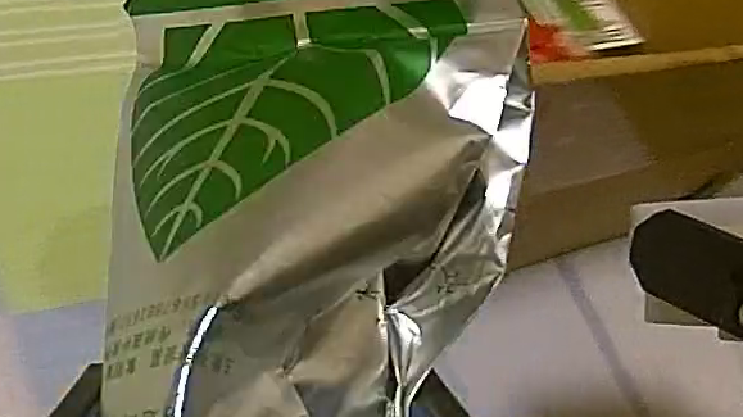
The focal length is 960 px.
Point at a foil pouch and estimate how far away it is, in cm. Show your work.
Pixel: (299, 211)
Endpoints: (107, 293), (468, 324)
Size in the image = sqrt((468 - 107)**2 + (324 - 293)**2) = 362 px
Physical size ~ 5.1 cm
Distance from the camera = focal length * physical size / size in the image = 960 * 5.1 / 362 = 13.5 cm
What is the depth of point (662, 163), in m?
0.338
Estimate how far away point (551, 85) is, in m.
0.243
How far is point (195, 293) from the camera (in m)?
0.126
